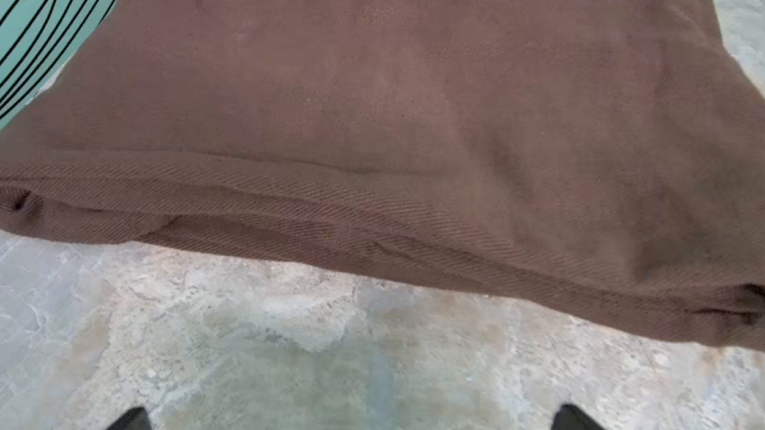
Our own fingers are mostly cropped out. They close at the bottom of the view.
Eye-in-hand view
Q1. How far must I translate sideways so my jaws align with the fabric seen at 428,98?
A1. Right by 4.0 centimetres

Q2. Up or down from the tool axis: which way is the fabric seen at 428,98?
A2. Up

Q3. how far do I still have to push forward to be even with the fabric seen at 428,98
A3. About 14.0 centimetres

